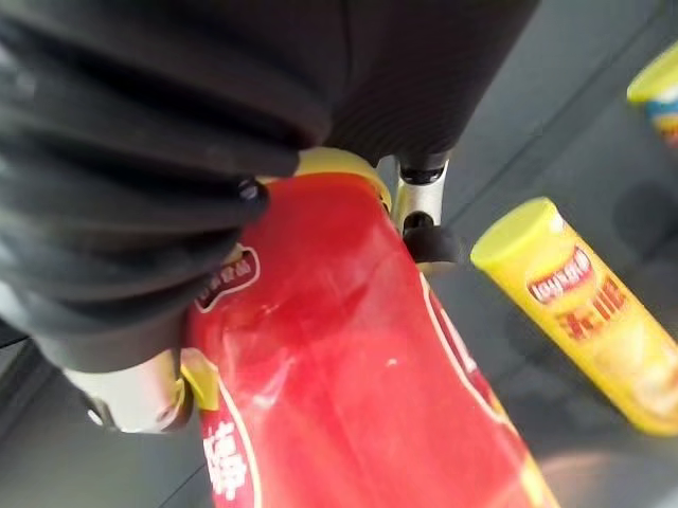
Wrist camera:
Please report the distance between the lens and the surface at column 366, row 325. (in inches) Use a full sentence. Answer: Looking through the camera, the surface at column 366, row 325 is about 2.9 inches away.
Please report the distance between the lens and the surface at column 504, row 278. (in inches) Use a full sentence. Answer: Looking through the camera, the surface at column 504, row 278 is about 10.2 inches away.
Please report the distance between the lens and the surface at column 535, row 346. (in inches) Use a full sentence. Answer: Looking through the camera, the surface at column 535, row 346 is about 16.5 inches away.
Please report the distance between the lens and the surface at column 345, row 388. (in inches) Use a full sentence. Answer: Looking through the camera, the surface at column 345, row 388 is about 2.7 inches away.
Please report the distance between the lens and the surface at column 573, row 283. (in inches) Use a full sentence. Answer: Looking through the camera, the surface at column 573, row 283 is about 9.1 inches away.
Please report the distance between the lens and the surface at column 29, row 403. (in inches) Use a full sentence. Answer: Looking through the camera, the surface at column 29, row 403 is about 22.4 inches away.
